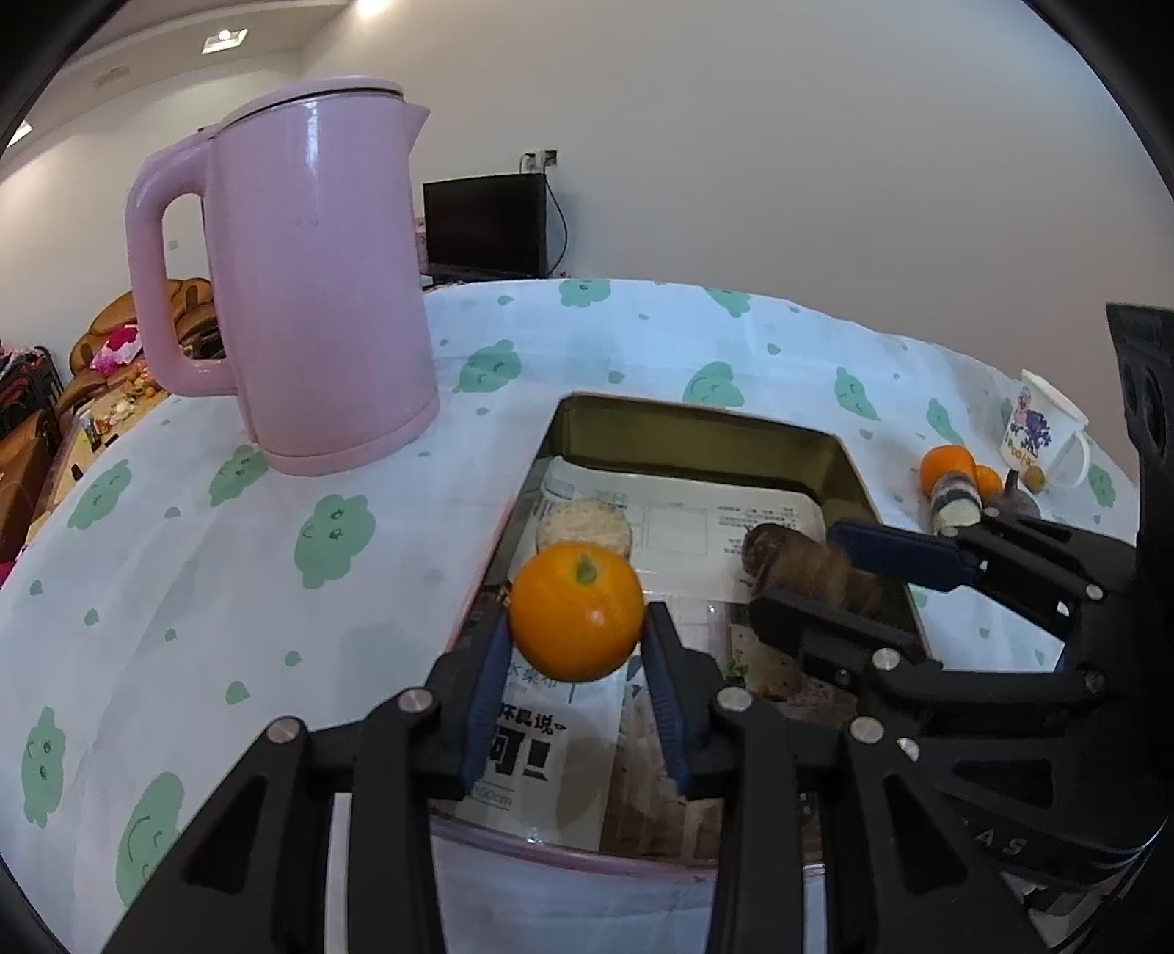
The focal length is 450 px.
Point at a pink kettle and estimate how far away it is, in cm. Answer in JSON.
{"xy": [303, 183], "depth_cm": 15.0}
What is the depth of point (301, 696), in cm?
13.3
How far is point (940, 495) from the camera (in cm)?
20.8
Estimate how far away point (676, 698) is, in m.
0.079
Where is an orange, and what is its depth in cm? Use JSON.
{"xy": [577, 601], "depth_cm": 9.9}
